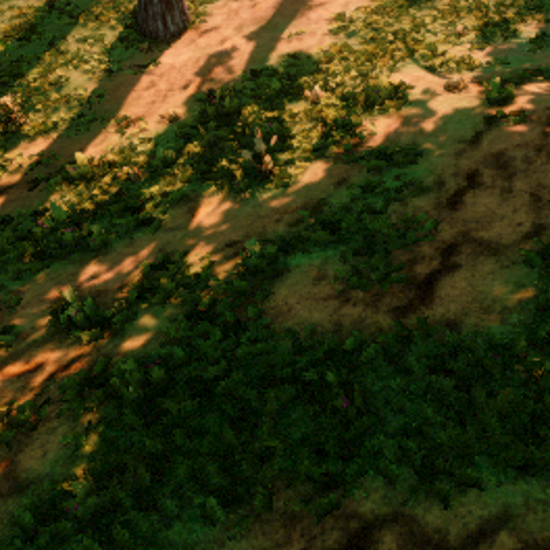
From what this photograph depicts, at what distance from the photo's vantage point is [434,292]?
7.71 metres

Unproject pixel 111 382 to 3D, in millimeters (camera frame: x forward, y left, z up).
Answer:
(7255, 1708, -1153)

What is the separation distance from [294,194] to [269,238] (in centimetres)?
134

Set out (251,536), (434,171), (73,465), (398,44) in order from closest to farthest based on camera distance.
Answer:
1. (251,536)
2. (73,465)
3. (434,171)
4. (398,44)

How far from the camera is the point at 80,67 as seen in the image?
16.2m

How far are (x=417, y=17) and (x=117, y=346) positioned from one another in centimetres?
1260

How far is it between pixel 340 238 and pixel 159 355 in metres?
3.01

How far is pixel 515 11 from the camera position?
1695cm

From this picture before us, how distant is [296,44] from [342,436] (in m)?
12.1

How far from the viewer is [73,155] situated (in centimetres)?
1362

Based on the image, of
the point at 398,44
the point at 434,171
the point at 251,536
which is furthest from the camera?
the point at 398,44

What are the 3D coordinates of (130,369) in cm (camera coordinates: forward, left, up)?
(747, 156, -105)

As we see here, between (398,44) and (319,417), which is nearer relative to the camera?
(319,417)

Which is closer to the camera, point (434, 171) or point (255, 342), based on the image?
point (255, 342)

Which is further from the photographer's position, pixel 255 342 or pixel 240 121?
pixel 240 121

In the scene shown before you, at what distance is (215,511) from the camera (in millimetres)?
5918

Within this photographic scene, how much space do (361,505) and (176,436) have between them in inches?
82.7

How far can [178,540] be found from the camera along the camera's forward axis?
228 inches

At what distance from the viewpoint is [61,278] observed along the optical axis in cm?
1066

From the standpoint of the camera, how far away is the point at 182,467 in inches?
249

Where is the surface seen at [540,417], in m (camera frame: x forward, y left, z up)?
(5.77, -2.41, -1.29)

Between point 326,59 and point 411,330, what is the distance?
9.78 meters

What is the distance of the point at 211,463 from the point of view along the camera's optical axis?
634 cm
